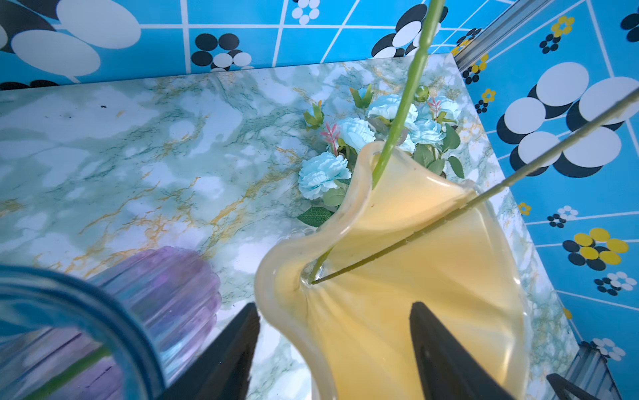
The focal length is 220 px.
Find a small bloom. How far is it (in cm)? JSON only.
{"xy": [324, 168], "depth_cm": 28.7}
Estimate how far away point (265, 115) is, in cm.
33.0
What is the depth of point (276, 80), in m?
0.350
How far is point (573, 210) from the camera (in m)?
0.502
